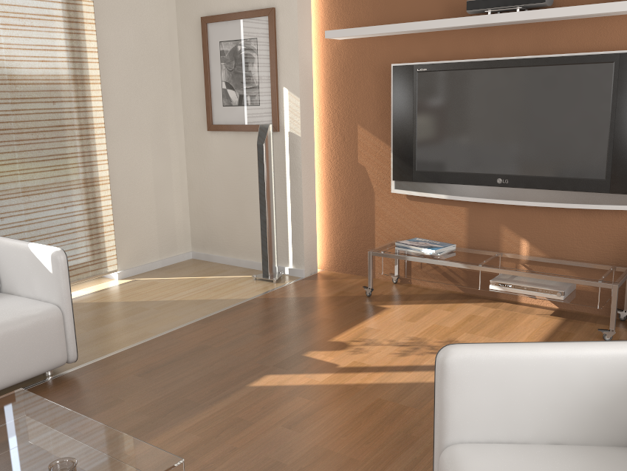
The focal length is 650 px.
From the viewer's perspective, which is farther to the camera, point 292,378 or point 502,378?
point 292,378

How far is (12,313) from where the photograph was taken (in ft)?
10.3

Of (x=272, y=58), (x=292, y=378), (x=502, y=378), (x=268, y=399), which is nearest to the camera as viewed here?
(x=502, y=378)

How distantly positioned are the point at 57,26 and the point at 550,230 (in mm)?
3536

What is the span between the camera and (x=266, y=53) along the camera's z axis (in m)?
4.85

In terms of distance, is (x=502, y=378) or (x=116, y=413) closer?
(x=502, y=378)

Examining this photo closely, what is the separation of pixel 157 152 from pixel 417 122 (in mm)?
2153

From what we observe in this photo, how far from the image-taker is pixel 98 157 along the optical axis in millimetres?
4819

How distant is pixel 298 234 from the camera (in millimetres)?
4995

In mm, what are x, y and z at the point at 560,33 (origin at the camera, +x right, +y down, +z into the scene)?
(1448, -1184, 3894)

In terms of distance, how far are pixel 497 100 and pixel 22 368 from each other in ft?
10.1

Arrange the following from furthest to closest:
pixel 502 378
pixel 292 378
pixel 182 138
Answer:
1. pixel 182 138
2. pixel 292 378
3. pixel 502 378

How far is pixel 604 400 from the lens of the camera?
1874mm

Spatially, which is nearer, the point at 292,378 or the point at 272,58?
the point at 292,378

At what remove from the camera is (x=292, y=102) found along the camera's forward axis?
4.80m

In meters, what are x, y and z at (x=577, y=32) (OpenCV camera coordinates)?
(1.53, -1.17, 3.84)

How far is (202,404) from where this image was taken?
299cm

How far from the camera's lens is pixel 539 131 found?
13.0 ft

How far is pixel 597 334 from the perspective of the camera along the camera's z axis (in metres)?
3.74

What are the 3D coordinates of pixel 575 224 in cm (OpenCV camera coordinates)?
(160, -7, 404)

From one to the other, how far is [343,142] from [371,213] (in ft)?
1.86

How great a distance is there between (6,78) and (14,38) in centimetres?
27

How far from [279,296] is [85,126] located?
186 centimetres
